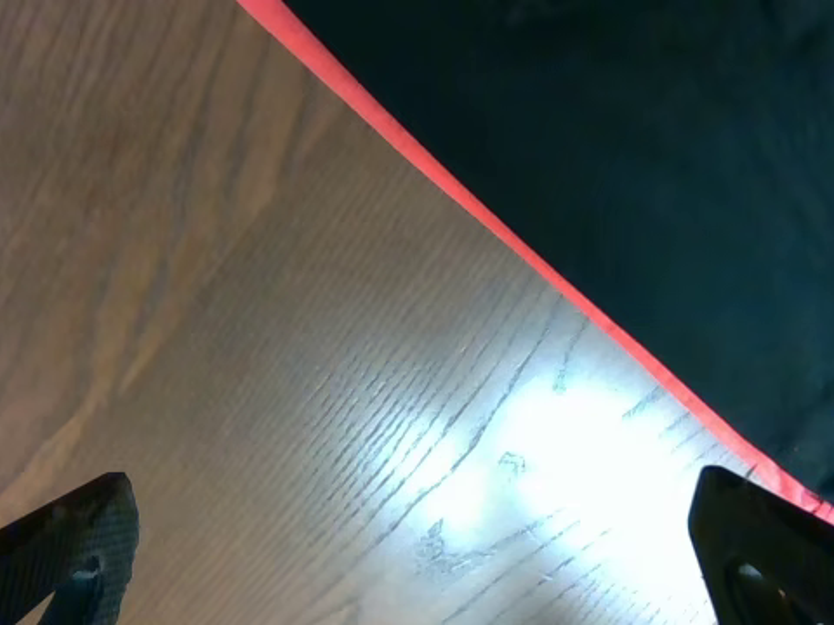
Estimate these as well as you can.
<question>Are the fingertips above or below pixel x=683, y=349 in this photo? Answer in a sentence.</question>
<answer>In the photo, the fingertips are below pixel x=683, y=349.</answer>
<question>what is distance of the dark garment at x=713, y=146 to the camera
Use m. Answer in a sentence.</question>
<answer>The distance from the camera to the dark garment comes out to 0.261 m.</answer>
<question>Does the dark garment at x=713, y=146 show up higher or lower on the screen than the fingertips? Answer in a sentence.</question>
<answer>In the camera image, the dark garment at x=713, y=146 appears higher than the fingertips.</answer>
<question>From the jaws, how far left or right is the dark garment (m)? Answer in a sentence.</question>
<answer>Centering the tool tip on the dark garment calls for a sideways translation of 0.141 m to the right.</answer>
